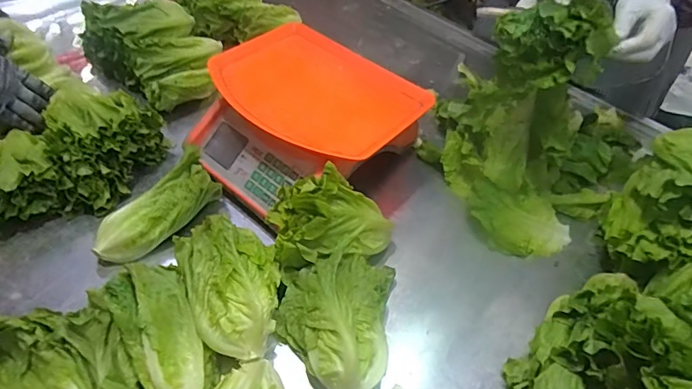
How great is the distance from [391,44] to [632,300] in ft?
2.53

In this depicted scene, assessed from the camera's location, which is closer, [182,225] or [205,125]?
[182,225]

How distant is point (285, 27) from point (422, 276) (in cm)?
46.8

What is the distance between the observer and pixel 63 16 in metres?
1.02

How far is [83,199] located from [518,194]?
0.62 meters

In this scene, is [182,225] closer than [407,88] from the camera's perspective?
Yes

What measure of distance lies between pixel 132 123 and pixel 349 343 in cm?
43.3

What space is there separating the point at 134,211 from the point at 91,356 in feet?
0.66

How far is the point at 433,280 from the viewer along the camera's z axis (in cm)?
63.6

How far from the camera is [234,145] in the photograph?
2.271 ft

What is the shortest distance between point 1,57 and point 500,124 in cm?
73.7

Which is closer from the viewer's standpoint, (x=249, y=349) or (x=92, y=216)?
(x=249, y=349)

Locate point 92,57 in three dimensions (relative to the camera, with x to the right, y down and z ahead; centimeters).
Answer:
(-47.3, -25.6, 87.8)

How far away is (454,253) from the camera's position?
67.5 centimetres

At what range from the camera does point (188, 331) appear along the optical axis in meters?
0.49

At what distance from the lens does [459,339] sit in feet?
1.89

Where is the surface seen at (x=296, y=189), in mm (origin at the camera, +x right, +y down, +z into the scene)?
(-58, -5, 554)

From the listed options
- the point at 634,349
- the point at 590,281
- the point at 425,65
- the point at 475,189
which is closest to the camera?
the point at 634,349

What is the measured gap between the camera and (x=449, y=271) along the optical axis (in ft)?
2.13

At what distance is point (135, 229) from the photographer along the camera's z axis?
0.59 m

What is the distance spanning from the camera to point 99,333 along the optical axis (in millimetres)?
469

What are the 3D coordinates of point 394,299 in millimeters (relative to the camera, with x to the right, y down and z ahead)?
(62, 135, 605)

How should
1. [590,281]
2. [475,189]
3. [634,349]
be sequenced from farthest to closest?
1. [475,189]
2. [590,281]
3. [634,349]
